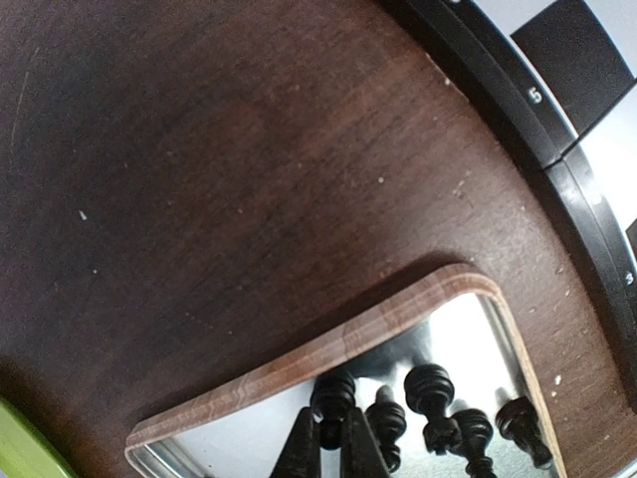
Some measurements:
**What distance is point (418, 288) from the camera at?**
9.3 cm

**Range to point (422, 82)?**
8.3 cm

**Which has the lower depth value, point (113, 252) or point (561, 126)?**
Point (561, 126)

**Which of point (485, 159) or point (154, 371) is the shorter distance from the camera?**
Point (485, 159)

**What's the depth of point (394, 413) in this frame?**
10.6 cm

